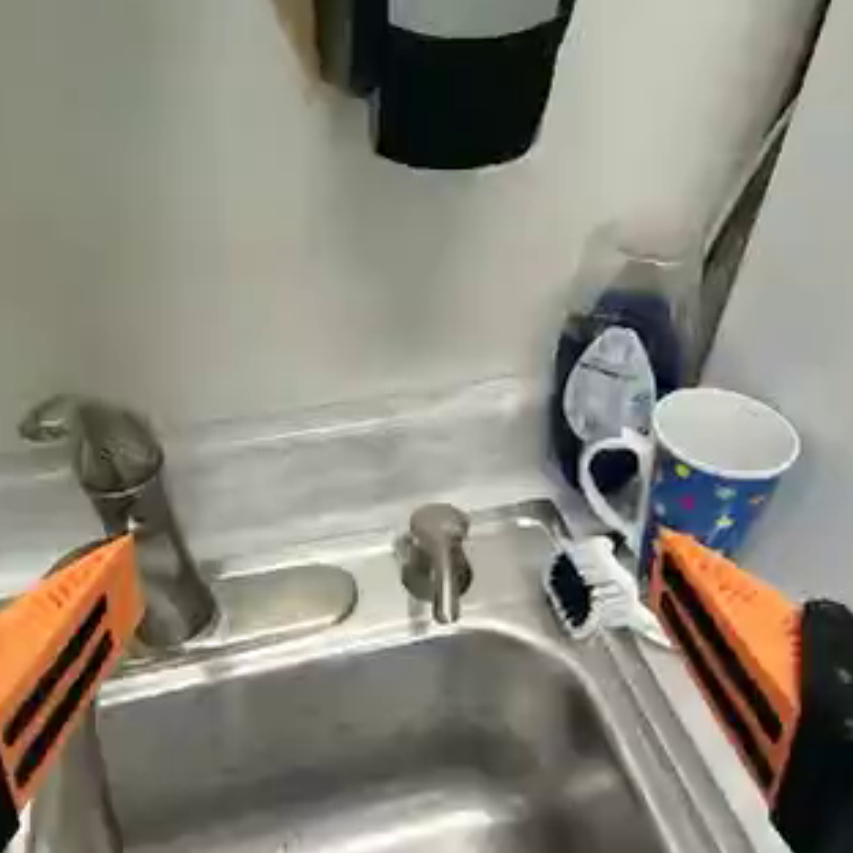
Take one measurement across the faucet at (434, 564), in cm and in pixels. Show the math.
Real size ≈ 8.6 cm
Edge pixels: (431, 504), (438, 621)
Apparent size = √((438 - 431)² + (621 - 504)²) = 117 px
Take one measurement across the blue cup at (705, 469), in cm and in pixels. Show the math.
Real size ≈ 13.6 cm
Edge pixels: (615, 529), (784, 419)
Apparent size = √((784 - 615)² + (529 - 419)²) = 202 px
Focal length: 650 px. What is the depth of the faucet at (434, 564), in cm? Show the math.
Distance = focal length × real size / apparent size = 650 × 8.6 / 117 = 47.8 cm
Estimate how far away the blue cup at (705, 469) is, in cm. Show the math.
Distance = focal length × real size / apparent size = 650 × 13.6 / 202 = 43.8 cm
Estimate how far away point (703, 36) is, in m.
0.402
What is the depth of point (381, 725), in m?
0.502
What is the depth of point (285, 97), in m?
0.377
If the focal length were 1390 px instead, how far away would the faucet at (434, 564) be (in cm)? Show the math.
Distance = focal length × real size / apparent size = 1390 × 8.6 / 117 = 102.2 cm
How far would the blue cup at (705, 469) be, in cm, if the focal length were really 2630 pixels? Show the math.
Distance = focal length × real size / apparent size = 2630 × 13.6 / 202 = 177.1 cm
